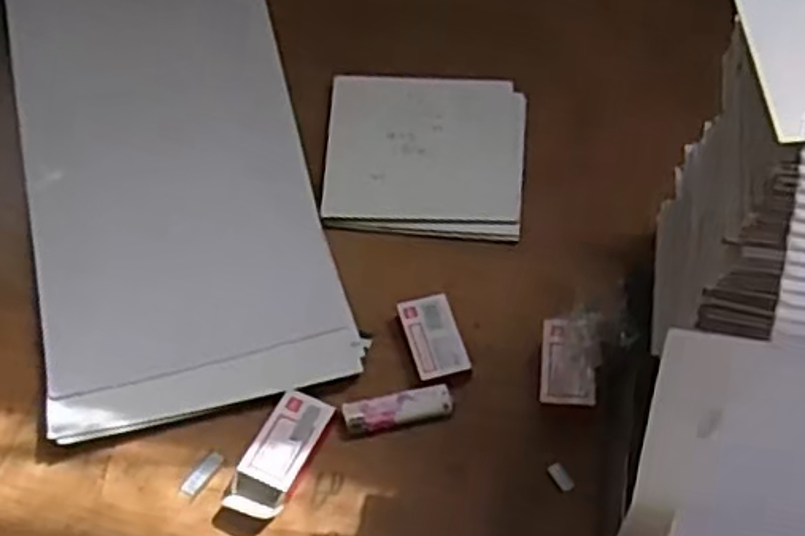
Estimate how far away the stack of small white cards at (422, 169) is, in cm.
75.6
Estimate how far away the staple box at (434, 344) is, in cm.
65.8
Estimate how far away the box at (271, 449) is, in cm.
60.9
